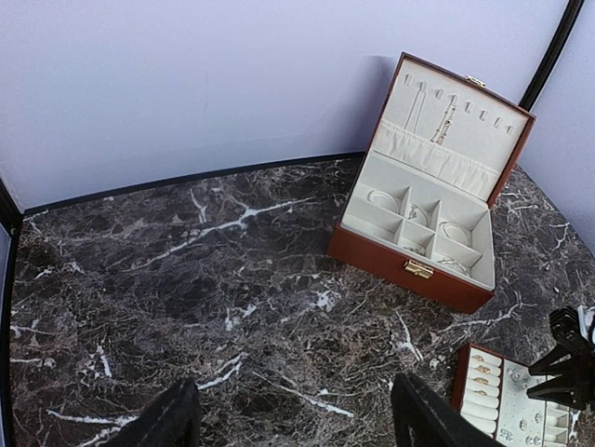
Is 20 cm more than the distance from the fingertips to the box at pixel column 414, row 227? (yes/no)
no
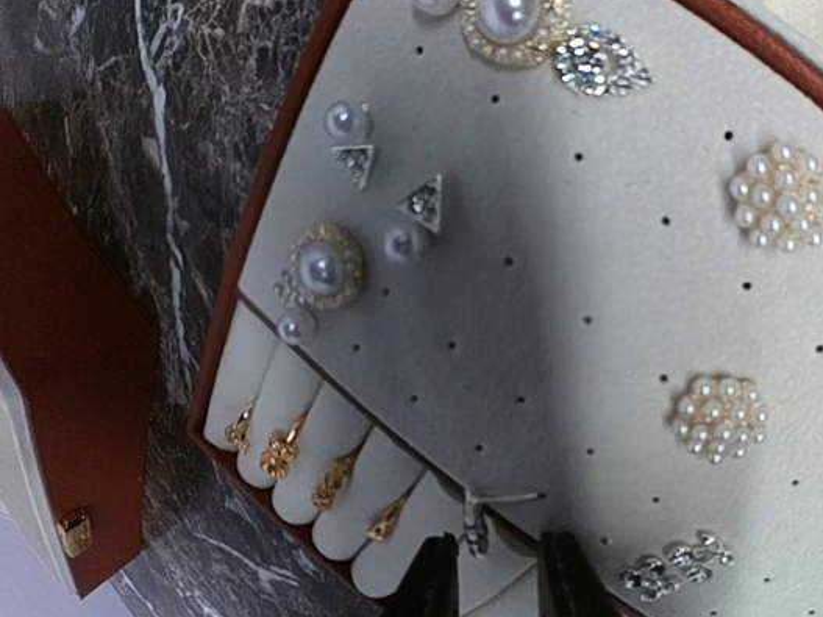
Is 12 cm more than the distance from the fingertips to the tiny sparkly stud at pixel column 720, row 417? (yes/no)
yes
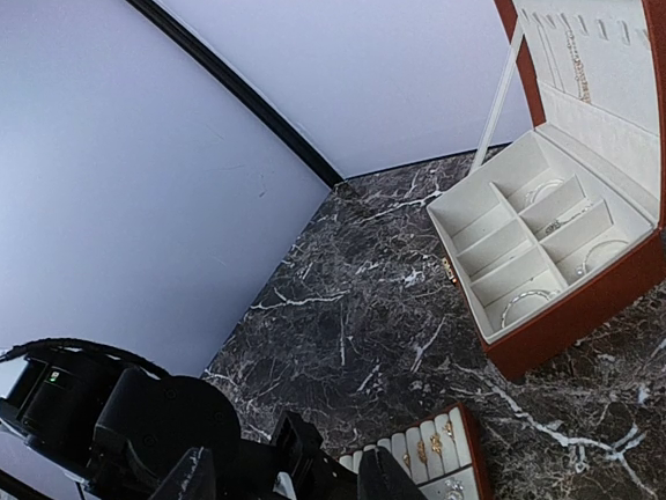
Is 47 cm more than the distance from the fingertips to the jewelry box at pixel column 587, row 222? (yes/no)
yes
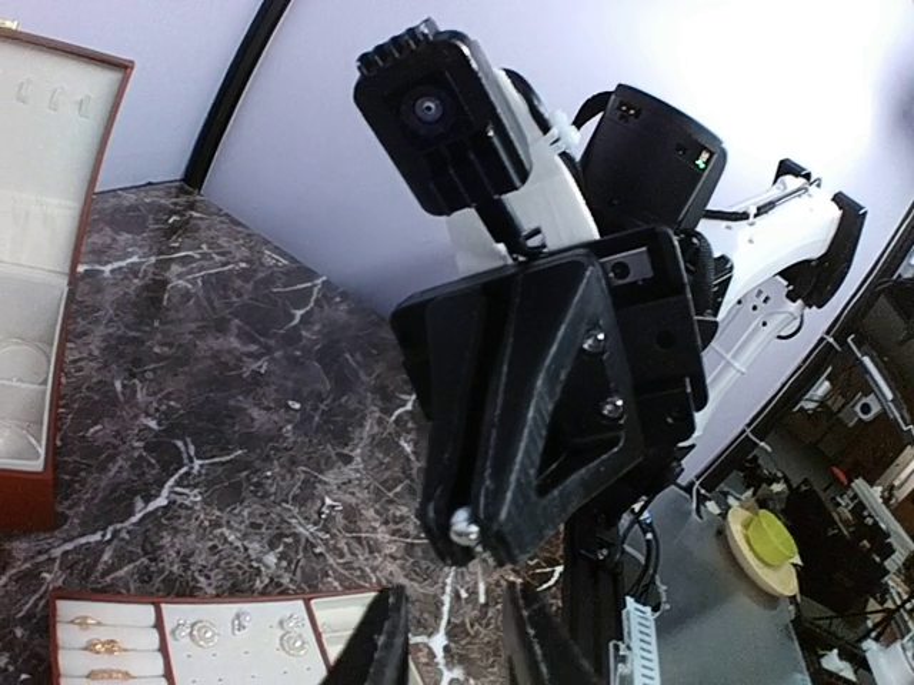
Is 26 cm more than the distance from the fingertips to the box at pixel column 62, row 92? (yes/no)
no
